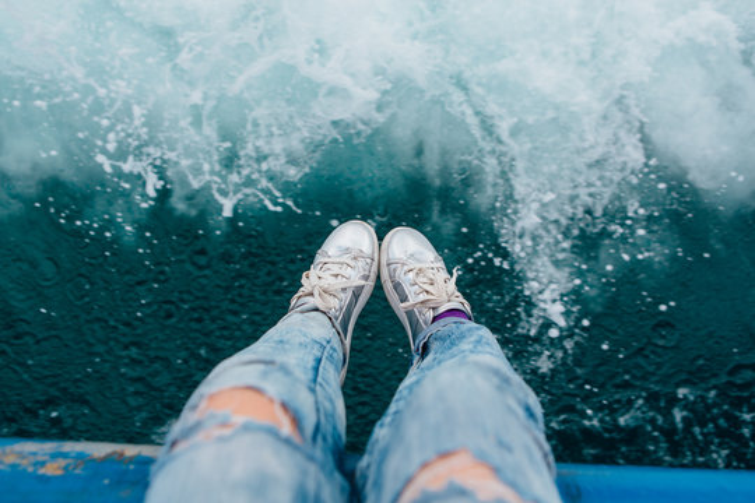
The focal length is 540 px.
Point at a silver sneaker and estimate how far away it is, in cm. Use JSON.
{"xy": [340, 280], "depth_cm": 74.3}
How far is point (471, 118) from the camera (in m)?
0.97
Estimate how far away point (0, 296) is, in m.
0.77
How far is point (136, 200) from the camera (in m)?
0.85
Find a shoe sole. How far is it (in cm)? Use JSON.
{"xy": [364, 292], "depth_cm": 78.5}
